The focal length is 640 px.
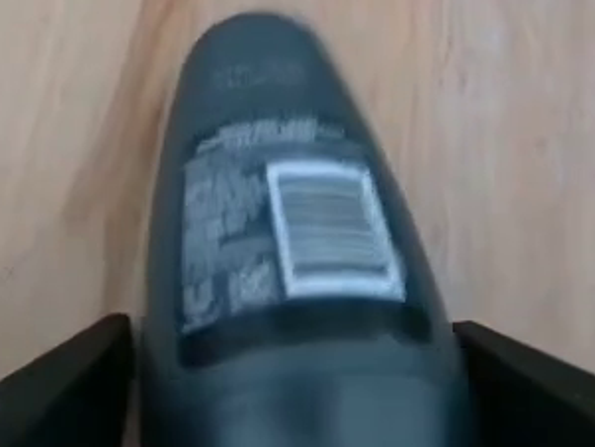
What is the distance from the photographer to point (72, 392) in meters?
0.074

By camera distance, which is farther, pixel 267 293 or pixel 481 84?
pixel 481 84

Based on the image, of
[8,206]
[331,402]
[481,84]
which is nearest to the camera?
[331,402]

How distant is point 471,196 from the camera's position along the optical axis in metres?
0.118

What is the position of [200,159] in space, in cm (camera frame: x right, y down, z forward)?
(-1.5, -1.0, 9.5)

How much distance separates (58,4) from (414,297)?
0.079 m

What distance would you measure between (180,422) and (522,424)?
4.3cm

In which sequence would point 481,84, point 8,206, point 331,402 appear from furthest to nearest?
point 481,84 → point 8,206 → point 331,402

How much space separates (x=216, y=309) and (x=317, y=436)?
0.021 meters

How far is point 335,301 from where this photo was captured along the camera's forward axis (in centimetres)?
8.5

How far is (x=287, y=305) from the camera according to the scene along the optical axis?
8.4 centimetres

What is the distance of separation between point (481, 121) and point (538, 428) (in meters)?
0.061

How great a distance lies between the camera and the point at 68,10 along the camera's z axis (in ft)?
0.364

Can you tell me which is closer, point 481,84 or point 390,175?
point 390,175

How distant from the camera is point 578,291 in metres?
0.118

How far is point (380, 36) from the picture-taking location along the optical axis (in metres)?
0.123

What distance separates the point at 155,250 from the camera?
0.311 ft

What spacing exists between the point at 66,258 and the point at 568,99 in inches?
3.80

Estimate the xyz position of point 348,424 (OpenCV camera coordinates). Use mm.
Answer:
(6, 25, 79)

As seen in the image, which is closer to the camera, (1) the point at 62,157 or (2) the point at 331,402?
(2) the point at 331,402

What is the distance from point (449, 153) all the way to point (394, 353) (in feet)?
0.159

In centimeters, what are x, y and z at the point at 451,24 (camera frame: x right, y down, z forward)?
(2.9, -3.8, 12.6)

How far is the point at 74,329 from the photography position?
9.9 cm
